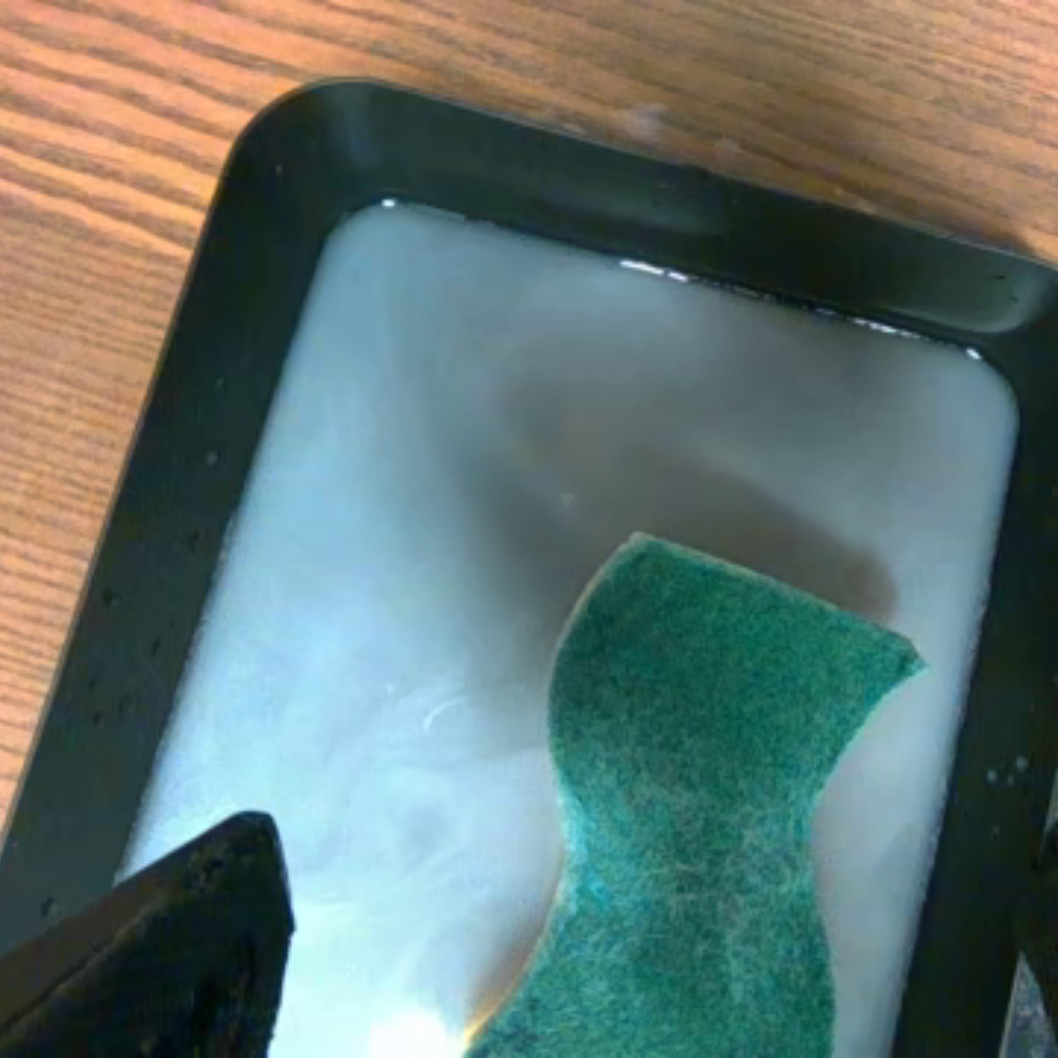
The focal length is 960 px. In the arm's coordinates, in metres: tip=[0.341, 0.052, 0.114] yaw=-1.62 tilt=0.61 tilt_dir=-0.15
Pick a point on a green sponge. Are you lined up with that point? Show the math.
Green sponge: pixel (721, 686)
Spot straight below the gripper: (619, 774)
Offset right in the image ≈ 0.019 m
Offset up in the image ≈ 0.017 m
Image right, in the arm's axes = (cos(yaw), sin(yaw)) = (cos(-1.62), sin(-1.62)) = (-0.049, -0.999)
Image up, in the arm's axes = (-sin(yaw), cos(yaw)) = (0.999, -0.049)
Move = offset right × image right + offset up × image up = 0.019 × (-0.049, -0.999) + 0.017 × (0.999, -0.049) = (0.016, -0.020) m
Goal = tip + move = (0.341, 0.052) + (0.016, -0.020) = (0.357, 0.032) m
Distance to move = √(0.016² + (-0.020)²) = 0.026 m
Lined up (within 0.02 m)? 0.026 ≥ 0.02, so no
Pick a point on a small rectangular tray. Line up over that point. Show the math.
Small rectangular tray: pixel (354, 145)
Spot straight below the gripper: (619, 774)
Offset right in the image ≈ -0.060 m
Offset up in the image ≈ 0.131 m
Image right, in the arm's axes = (cos(yaw), sin(yaw)) = (cos(-1.62), sin(-1.62)) = (-0.049, -0.999)
Image up, in the arm's axes = (-sin(yaw), cos(yaw)) = (0.999, -0.049)
Move = offset right × image right + offset up × image up = -0.060 × (-0.049, -0.999) + 0.131 × (0.999, -0.049) = (0.134, 0.054) m
Goal = tip + move = (0.341, 0.052) + (0.134, 0.054) = (0.475, 0.106) m
Distance to move = √(0.134² + 0.054²) = 0.144 m
Lined up before the move (within 0.02 m)? 0.144 ≥ 0.02, so no
